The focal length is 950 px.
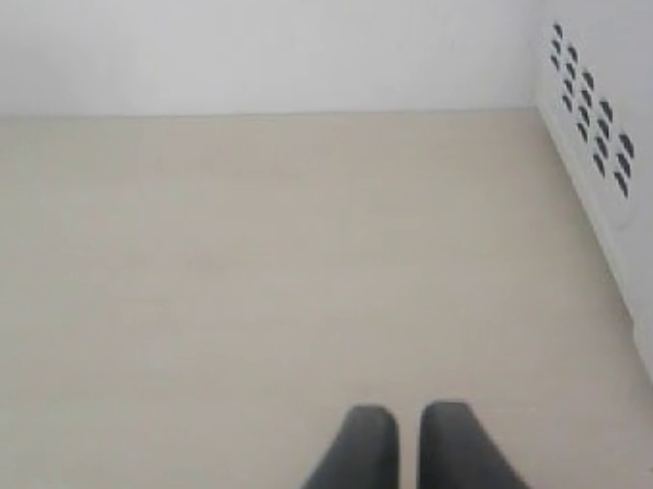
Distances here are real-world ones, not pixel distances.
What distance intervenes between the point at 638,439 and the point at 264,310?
0.191 meters

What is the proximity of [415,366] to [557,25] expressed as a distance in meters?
0.245

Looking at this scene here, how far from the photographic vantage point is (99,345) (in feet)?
1.509

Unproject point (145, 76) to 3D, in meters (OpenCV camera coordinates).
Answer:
(-0.121, -0.114, 0.656)

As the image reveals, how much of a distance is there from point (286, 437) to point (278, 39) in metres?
0.324

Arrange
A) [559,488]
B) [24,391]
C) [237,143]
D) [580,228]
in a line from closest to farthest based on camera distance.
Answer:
1. [559,488]
2. [24,391]
3. [580,228]
4. [237,143]

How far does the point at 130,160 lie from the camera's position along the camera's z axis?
62.9 centimetres

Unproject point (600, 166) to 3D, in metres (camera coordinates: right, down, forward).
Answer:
(0.135, -0.039, 0.461)

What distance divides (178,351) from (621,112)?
0.770 feet

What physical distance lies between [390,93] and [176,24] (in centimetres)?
14.9

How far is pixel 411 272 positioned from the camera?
502 mm

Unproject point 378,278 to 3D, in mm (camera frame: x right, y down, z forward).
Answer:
(27, 18, 498)

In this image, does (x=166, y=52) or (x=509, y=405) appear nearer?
(x=509, y=405)

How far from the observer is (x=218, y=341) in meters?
0.457

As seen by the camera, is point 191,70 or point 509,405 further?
point 191,70

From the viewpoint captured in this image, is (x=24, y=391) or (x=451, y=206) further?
(x=451, y=206)

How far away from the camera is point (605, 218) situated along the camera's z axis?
451 mm

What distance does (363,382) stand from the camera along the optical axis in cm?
42.6

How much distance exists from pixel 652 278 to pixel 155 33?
38.3 cm

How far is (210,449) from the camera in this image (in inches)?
15.52

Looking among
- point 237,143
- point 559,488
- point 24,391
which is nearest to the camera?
point 559,488

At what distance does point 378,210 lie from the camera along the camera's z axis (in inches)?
22.04

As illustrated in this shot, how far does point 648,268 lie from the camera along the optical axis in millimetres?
394
